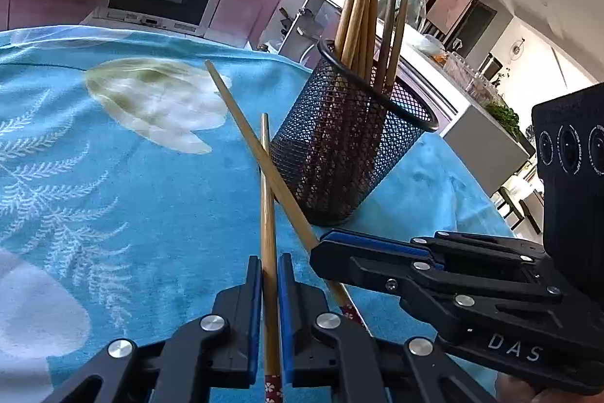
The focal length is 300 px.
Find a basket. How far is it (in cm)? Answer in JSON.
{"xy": [343, 135], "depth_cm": 16.0}
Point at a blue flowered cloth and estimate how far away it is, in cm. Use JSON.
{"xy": [68, 181], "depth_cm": 13.6}
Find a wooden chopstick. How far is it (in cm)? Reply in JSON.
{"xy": [279, 188], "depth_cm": 15.0}
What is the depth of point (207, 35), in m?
2.119
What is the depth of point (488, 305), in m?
0.071
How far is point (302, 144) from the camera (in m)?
0.177
